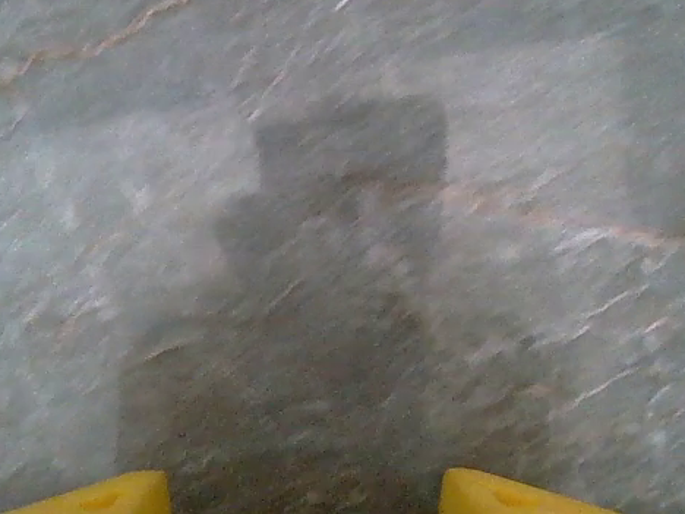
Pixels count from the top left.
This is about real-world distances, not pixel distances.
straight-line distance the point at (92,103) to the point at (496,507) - 8.3 centimetres
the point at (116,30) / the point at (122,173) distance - 2.1 centimetres
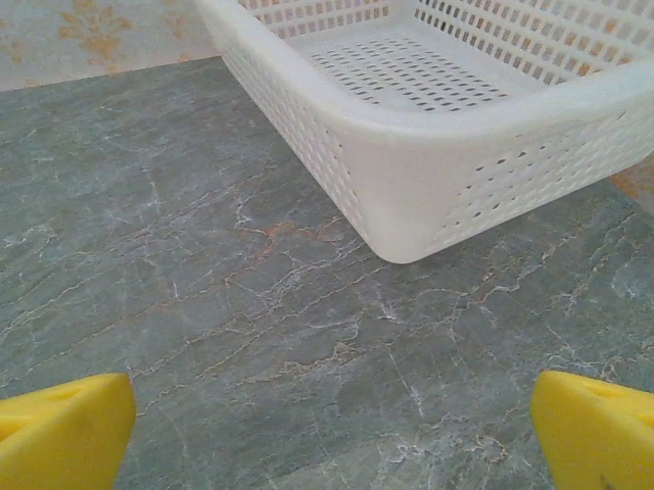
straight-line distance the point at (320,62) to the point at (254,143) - 12.6 centimetres
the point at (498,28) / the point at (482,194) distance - 25.3 centimetres
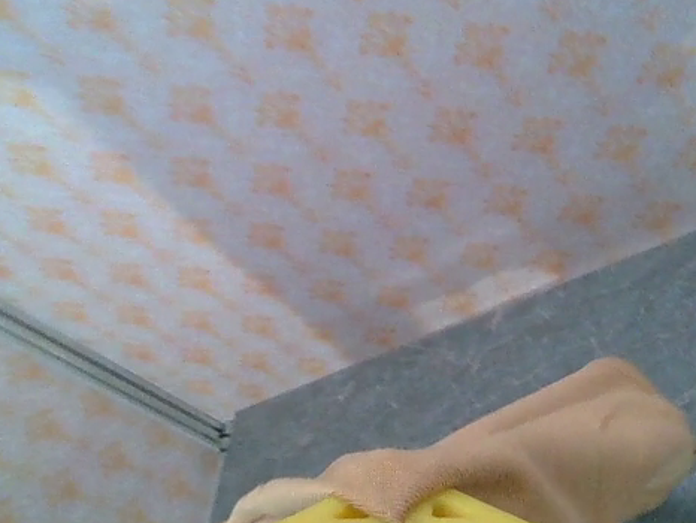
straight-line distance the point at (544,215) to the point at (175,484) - 77.8 centimetres
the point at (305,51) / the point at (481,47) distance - 17.4 centimetres
